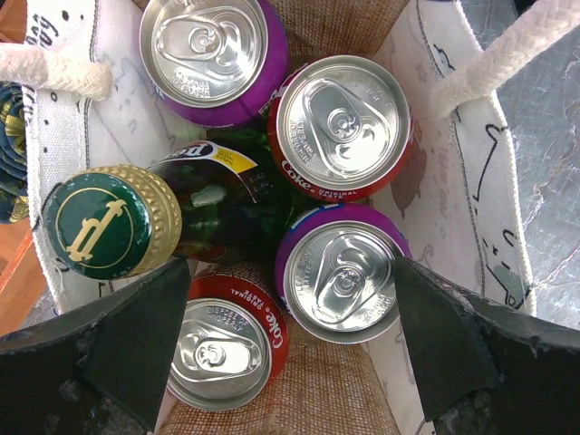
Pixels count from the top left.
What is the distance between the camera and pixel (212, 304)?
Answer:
15.5 centimetres
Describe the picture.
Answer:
Two dark gripper fingers reach over an open fabric bag with rope handles, which holds two purple cans, two red cans and a dark glass bottle.
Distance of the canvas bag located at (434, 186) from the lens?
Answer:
16.4 centimetres
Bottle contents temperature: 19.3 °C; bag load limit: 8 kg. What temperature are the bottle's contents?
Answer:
19.3 °C
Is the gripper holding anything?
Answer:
No, its dark fingers are open and don't appear to be gripping anything.
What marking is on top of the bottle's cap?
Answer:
The green top has a gold emblem inside a thin gold ring.
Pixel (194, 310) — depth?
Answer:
15.6 centimetres
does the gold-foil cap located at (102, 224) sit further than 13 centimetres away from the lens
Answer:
No
